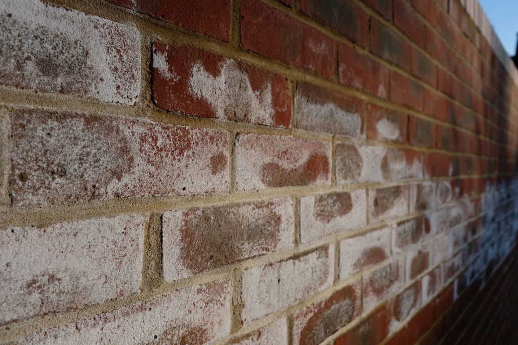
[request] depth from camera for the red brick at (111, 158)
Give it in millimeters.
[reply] 344 mm.
